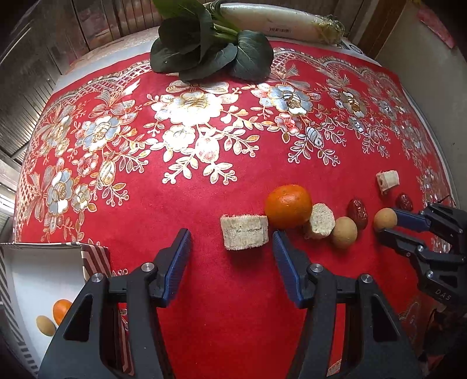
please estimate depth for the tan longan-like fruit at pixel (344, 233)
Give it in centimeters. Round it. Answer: 12
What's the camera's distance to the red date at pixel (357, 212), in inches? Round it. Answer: 5
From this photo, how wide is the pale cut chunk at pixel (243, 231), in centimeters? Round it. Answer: 3
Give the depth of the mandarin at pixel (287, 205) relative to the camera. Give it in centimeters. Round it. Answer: 11
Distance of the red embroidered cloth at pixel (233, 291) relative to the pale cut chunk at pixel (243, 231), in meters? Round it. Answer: 0.05
